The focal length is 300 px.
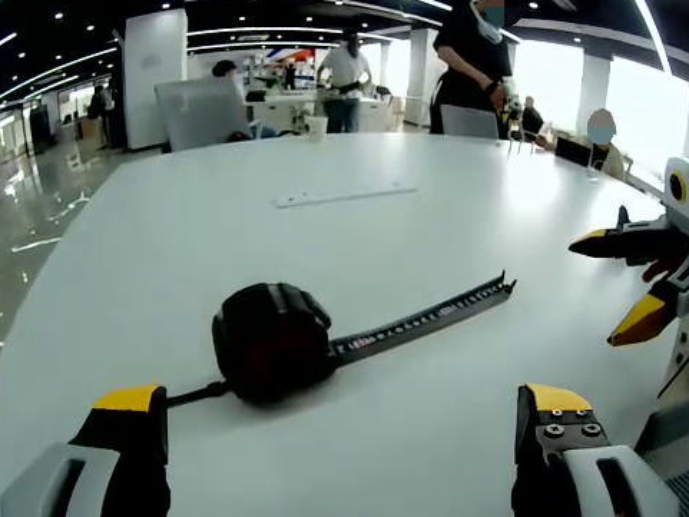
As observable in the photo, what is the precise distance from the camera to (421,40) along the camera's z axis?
5.086 meters

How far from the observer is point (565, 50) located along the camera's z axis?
342.8cm

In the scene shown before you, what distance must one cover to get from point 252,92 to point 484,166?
2854 millimetres

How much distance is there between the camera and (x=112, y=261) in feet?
1.174

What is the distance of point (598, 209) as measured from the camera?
660 millimetres

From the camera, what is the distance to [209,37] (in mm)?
4797

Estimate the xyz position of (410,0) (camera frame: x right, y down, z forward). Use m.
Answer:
(1.178, -4.722, 3.931)

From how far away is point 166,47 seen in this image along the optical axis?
11.869 feet

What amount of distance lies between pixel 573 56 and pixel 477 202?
5.926 meters

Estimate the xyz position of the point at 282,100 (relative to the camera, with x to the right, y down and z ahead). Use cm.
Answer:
(-65.7, -164.5, 281.3)

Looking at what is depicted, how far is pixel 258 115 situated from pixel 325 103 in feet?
2.374

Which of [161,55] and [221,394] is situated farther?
[161,55]

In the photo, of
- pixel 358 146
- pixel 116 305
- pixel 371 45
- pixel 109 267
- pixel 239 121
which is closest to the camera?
pixel 116 305

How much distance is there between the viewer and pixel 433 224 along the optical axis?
0.493m

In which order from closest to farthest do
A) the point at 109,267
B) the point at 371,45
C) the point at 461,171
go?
the point at 109,267, the point at 461,171, the point at 371,45

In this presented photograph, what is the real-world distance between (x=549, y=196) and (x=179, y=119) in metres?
1.273

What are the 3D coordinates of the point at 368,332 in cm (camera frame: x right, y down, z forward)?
(2.3, 7.1, 28.0)

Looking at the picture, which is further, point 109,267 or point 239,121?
point 239,121

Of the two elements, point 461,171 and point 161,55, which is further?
point 161,55

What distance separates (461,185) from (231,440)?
0.688m

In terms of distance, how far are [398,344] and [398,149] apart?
0.812 meters

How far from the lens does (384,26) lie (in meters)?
5.372

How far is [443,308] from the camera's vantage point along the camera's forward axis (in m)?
0.304
